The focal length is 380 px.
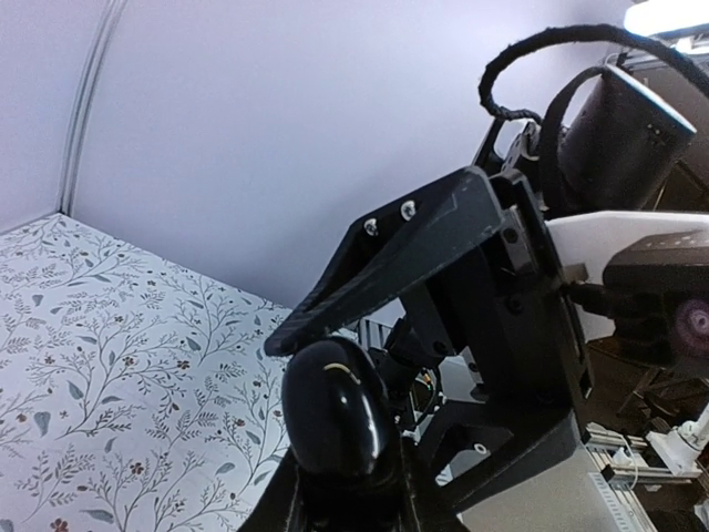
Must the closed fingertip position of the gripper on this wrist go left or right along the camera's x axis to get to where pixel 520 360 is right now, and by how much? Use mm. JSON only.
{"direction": "right", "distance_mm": 65}

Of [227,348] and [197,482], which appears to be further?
[227,348]

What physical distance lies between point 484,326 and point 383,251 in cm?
6.4

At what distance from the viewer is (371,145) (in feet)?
2.213

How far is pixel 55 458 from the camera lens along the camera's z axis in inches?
9.85

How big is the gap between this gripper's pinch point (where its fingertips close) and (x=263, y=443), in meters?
0.360

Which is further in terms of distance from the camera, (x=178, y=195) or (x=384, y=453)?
(x=178, y=195)

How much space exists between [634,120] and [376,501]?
0.551 ft

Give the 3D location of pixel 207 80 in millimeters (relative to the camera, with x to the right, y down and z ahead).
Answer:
(-275, -346, 633)

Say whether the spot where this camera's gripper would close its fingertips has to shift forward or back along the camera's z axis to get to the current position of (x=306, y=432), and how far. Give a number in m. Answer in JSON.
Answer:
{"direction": "back", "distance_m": 0.026}

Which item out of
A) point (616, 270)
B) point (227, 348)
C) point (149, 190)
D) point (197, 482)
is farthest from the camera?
point (149, 190)

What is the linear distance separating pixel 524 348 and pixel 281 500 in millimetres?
104

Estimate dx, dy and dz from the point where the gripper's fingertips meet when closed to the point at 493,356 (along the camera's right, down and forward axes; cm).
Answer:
(5.8, -1.3, 5.2)

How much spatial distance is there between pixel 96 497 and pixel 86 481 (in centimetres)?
1.9

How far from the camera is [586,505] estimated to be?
0.449 meters

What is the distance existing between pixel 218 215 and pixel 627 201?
2.292ft

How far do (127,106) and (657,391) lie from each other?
3850mm

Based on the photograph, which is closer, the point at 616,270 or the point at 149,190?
the point at 616,270

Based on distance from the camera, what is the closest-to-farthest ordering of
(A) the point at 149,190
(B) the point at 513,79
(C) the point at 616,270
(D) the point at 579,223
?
(C) the point at 616,270
(D) the point at 579,223
(B) the point at 513,79
(A) the point at 149,190

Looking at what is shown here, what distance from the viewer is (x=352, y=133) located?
66.7 cm

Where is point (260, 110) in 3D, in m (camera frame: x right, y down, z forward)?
(-0.168, -0.281, 0.654)

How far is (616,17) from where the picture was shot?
56.2cm

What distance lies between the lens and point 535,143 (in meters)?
0.222

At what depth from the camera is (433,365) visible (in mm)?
553

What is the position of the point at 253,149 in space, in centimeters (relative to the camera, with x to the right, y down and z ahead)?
(-18.5, -21.1, 67.7)

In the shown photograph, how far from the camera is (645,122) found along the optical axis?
11.9 centimetres

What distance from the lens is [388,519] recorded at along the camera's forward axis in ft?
0.193
